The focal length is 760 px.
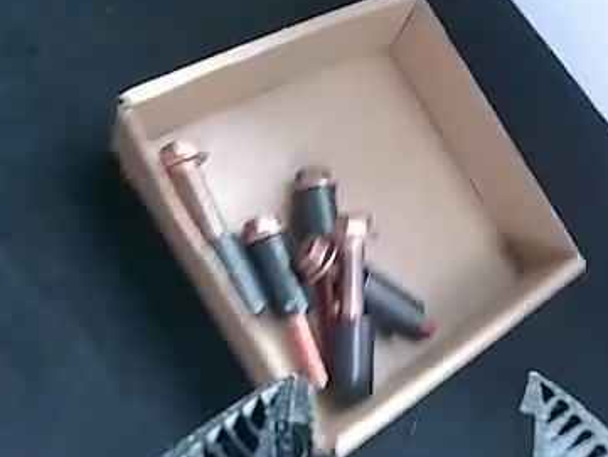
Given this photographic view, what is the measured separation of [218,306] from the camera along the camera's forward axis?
323 mm

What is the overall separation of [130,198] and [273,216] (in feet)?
0.208

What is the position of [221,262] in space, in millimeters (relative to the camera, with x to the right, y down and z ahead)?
(-35, 14, 326)

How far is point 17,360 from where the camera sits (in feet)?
0.999

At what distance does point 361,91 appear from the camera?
0.394 m

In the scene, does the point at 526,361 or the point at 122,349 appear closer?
the point at 122,349

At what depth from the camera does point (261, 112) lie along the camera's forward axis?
371 millimetres

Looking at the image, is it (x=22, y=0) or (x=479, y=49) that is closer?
(x=22, y=0)

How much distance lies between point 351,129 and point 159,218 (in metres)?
0.110

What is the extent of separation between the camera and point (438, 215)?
388 millimetres

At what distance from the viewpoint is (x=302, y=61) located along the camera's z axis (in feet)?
1.215

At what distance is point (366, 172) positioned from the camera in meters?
0.381

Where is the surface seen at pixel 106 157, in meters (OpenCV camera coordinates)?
(-0.086, -0.031, 0.346)

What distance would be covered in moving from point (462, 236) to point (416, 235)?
2.6cm

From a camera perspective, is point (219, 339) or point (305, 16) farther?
point (305, 16)

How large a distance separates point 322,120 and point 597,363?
20.1 cm

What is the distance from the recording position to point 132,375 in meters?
0.318
